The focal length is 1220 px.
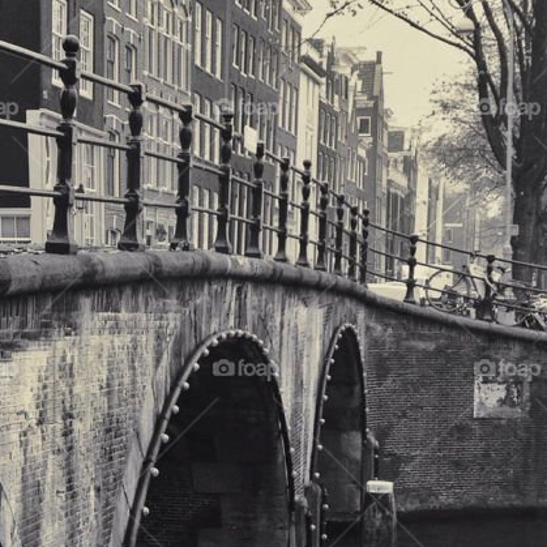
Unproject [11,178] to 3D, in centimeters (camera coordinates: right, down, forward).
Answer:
(-441, -160, 2044)

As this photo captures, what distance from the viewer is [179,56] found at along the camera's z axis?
30716mm

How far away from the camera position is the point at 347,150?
1926 inches

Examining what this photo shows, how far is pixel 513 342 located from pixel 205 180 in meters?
13.0

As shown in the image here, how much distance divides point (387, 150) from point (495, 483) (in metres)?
44.0

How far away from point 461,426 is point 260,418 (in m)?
6.84

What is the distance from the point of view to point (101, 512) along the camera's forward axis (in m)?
7.52

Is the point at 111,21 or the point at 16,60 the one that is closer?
the point at 16,60

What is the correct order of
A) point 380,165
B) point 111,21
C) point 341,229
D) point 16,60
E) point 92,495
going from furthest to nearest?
1. point 380,165
2. point 111,21
3. point 16,60
4. point 341,229
5. point 92,495

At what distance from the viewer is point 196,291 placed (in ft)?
30.6

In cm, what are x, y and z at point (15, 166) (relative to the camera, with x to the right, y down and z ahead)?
(-431, -178, 2033)

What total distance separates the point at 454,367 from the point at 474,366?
0.33 meters

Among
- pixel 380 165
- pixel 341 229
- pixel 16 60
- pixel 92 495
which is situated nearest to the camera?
pixel 92 495

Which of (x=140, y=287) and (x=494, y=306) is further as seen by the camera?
(x=494, y=306)

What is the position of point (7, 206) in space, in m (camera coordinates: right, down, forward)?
(-4.79, -1.20, 21.87)

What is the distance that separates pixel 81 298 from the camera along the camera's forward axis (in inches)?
274

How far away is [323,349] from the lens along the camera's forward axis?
51.0 feet

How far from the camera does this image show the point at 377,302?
1839 centimetres

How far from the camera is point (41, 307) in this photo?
20.8 ft

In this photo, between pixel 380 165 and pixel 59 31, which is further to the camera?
pixel 380 165

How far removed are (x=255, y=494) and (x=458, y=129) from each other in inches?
636

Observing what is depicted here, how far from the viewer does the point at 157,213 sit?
27882 millimetres

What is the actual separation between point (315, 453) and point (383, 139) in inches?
1698
